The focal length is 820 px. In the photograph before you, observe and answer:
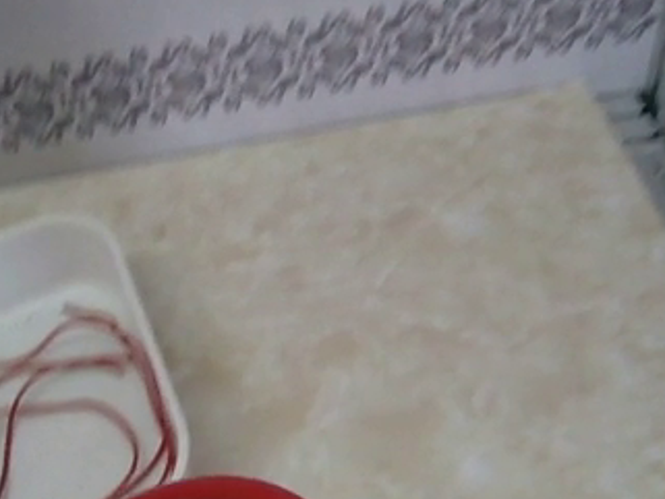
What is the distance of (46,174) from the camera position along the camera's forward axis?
2.227ft

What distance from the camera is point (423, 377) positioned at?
0.53 meters

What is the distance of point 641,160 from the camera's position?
66.8 cm

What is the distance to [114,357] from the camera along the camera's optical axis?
0.55 m

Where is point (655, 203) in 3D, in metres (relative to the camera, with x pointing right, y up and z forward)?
(0.241, 0.034, 0.602)

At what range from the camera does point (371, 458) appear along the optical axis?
0.49m

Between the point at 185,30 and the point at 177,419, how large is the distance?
29.9cm

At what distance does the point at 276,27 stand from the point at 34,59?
0.583 feet

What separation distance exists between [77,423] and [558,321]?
32.2cm

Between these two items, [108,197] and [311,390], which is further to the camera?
[108,197]

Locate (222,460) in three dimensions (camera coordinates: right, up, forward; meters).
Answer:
(-0.068, -0.131, 0.501)

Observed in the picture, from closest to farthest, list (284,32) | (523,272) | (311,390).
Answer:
(311,390)
(523,272)
(284,32)

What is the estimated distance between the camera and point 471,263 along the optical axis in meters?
0.58

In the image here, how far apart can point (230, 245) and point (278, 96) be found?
133 millimetres

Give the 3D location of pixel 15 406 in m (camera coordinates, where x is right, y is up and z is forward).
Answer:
(-0.206, -0.102, 0.529)

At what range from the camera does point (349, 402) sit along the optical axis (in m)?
0.52

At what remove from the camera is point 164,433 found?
50.8cm

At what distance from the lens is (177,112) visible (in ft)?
2.15

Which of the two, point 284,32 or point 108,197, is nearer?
point 284,32

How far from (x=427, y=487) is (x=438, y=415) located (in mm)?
49

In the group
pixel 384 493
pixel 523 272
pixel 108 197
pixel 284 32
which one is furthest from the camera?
pixel 108 197

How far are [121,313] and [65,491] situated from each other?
5.03 inches

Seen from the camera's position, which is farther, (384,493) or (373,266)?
(373,266)
